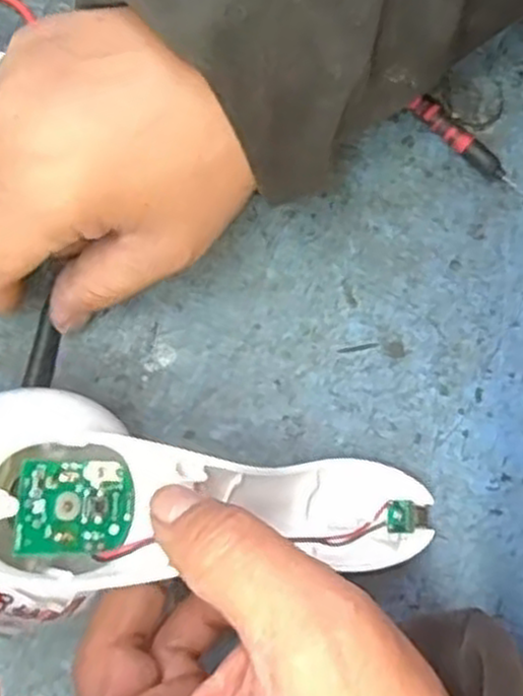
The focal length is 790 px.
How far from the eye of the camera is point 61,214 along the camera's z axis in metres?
0.237

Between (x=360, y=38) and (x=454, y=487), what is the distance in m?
0.176

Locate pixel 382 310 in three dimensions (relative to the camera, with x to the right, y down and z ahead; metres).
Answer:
(0.050, -0.016, 0.322)

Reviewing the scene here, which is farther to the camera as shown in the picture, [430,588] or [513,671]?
[430,588]

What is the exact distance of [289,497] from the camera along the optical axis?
29.7 cm

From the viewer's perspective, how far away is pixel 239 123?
24.2 centimetres

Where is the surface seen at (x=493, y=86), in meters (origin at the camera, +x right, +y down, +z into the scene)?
(0.102, -0.115, 0.330)

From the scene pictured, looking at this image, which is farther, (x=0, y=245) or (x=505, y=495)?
(x=505, y=495)

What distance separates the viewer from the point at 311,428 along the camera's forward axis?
319 millimetres

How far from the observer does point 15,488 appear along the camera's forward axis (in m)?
0.250

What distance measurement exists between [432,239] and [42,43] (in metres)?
0.171

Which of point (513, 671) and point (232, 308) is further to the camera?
point (232, 308)

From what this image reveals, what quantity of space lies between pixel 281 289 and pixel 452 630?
0.457ft

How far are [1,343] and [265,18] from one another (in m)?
0.172

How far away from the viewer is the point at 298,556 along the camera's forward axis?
0.712ft

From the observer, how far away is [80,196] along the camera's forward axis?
23.4 cm

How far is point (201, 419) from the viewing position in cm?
32.1

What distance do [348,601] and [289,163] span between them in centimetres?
13.4

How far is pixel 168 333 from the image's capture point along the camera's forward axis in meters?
0.322

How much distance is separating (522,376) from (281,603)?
15.9 cm

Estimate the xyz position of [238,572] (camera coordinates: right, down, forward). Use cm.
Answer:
(-0.6, 5.7, 21.3)
